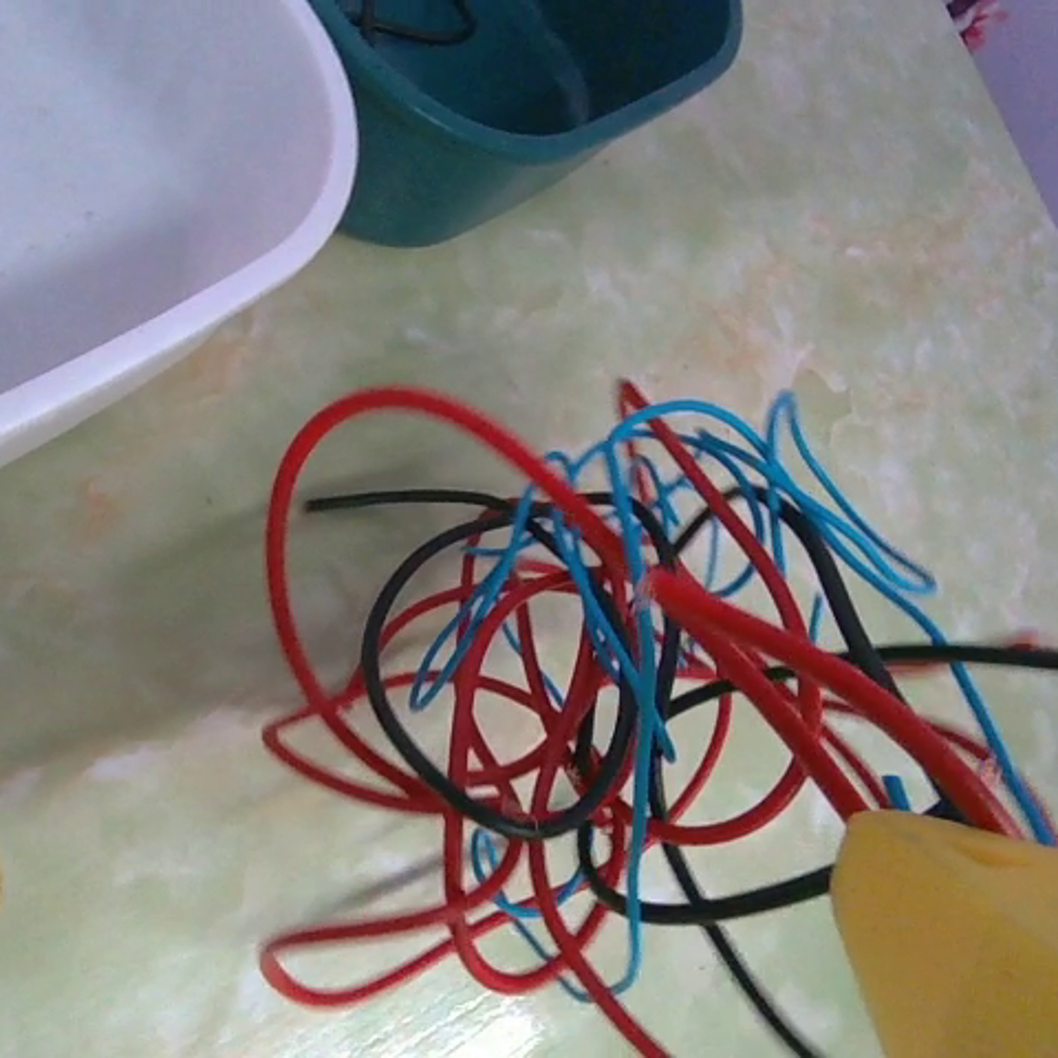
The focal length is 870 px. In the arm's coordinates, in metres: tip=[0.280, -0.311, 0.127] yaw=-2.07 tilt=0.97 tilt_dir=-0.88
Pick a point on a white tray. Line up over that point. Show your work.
White tray: at (29, 419)
Spot straight below the gripper: (175, 823)
Offset right in the picture ≈ -0.044 m
Offset up in the picture ≈ 0.056 m
Picture right, in the arm's axes = (cos(yaw), sin(yaw)) = (cos(-2.07), sin(-2.07)) = (-0.479, -0.878)
Picture up, in the arm's axes = (-sin(yaw), cos(yaw)) = (0.878, -0.479)
Move = offset right * picture right + offset up * picture up = -0.044 * (-0.479, -0.878) + 0.056 * (0.878, -0.479) = (0.070, 0.012) m
Target = tip + move = (0.280, -0.311) + (0.070, 0.012) = (0.350, -0.299) m
Distance to move = sqrt(0.070^2 + 0.012^2) = 0.071 m
Lined up to begin with (within 0.02 m)? 0.071 >= 0.02, so no
